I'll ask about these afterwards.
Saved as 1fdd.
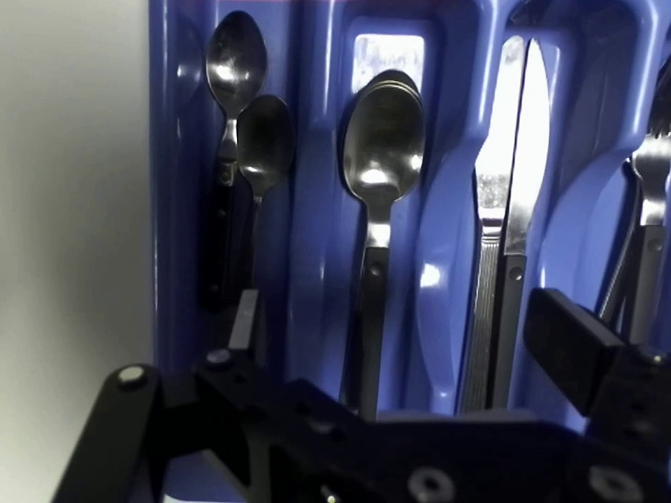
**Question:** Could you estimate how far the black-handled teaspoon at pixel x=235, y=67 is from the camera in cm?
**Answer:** 22.6 centimeters

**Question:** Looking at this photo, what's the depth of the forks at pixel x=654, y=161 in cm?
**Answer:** 25.6 centimeters

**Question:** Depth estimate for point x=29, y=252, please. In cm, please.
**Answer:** 24.6 centimeters

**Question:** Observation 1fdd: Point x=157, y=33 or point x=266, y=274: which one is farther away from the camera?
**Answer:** Point x=266, y=274

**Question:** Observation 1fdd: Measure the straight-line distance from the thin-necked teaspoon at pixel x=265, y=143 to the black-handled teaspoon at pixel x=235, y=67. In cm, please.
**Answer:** 3.8 centimeters

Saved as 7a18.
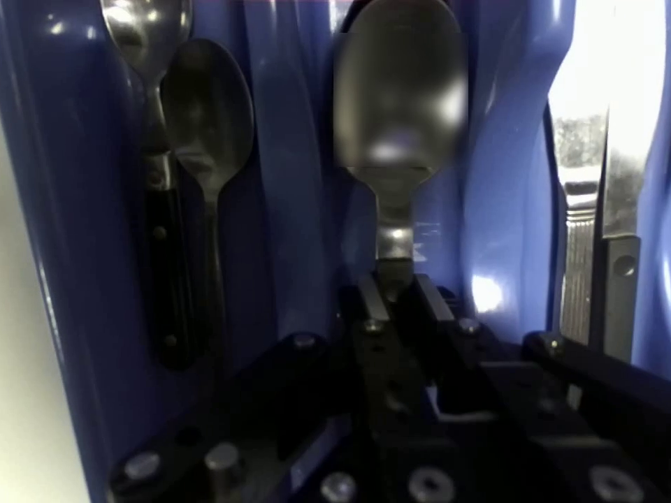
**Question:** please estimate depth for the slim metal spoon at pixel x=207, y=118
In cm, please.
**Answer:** 15.0 centimeters

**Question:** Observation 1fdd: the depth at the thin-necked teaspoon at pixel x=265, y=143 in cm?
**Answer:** 23.4 centimeters

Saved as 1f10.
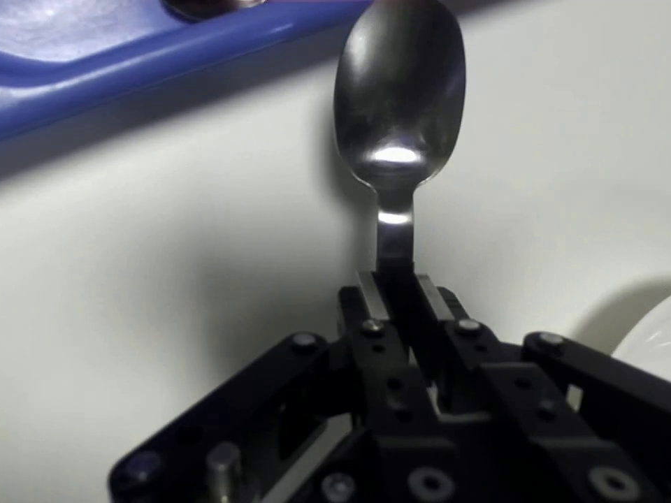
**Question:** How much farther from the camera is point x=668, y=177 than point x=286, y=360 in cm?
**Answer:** 16.1 centimeters

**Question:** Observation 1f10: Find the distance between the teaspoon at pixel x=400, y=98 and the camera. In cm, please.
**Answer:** 15.7 centimeters

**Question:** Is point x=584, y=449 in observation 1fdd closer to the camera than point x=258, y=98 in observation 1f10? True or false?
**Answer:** True

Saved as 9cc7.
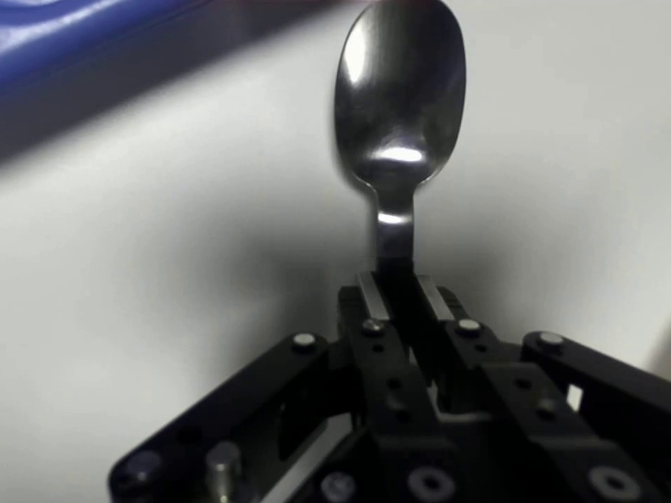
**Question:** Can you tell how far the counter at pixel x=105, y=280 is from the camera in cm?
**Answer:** 15.6 centimeters

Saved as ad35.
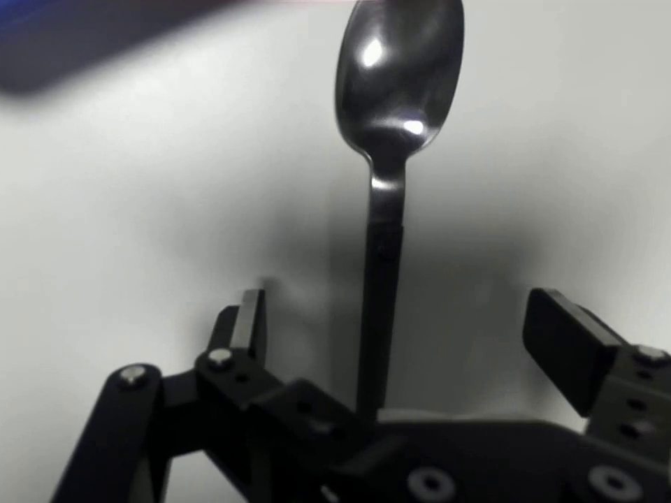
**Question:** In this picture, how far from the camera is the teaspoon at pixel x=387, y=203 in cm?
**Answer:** 16.9 centimeters

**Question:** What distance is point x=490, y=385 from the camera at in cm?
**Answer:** 20.5 centimeters

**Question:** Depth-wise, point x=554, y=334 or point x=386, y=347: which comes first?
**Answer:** Point x=554, y=334

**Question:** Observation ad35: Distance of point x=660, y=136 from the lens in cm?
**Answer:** 19.3 centimeters

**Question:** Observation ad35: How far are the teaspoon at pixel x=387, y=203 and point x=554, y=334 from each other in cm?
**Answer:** 6.6 centimeters

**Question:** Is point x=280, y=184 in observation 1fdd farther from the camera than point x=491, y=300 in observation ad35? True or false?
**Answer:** True

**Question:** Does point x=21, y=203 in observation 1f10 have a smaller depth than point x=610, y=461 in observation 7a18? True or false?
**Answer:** False

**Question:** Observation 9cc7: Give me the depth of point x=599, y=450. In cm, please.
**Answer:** 8.0 centimeters

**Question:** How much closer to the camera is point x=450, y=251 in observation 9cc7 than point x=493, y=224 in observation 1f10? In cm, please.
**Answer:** 4.9 centimeters

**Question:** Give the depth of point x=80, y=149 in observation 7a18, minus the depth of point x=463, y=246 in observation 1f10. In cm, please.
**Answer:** -9.8 centimeters

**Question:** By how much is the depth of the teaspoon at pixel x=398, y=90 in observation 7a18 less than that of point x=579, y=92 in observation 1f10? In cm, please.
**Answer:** 9.6 centimeters

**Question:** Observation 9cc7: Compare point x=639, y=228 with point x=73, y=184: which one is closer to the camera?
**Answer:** Point x=73, y=184

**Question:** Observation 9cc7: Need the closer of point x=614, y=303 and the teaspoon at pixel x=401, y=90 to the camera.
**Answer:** The teaspoon at pixel x=401, y=90

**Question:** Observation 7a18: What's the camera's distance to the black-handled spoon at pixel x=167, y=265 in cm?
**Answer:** 16.1 centimeters

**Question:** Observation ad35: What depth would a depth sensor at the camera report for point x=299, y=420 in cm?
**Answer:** 8.7 centimeters

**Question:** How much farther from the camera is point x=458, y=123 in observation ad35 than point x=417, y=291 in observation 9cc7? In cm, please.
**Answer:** 2.3 centimeters

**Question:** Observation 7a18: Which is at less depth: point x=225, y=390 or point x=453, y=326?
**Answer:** Point x=225, y=390

